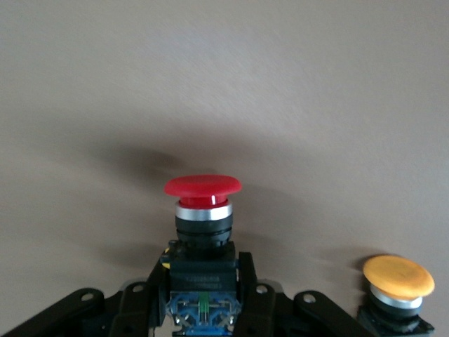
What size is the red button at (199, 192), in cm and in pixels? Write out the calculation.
True span ≈ 3.7 cm
Opposite edges: (165, 192), (236, 192)
Apparent span = 236 - 165 = 71 px
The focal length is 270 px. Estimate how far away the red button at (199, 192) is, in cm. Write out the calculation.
Distance = focal length × true span / apparent span = 270 × 3.7 / 71 = 14.1 cm
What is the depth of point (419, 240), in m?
0.189
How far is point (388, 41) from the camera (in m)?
0.163
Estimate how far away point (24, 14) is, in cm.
15.1
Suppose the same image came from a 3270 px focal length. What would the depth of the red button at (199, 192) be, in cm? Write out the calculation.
Distance = focal length × true span / apparent span = 3270 × 3.7 / 71 = 170.4 cm
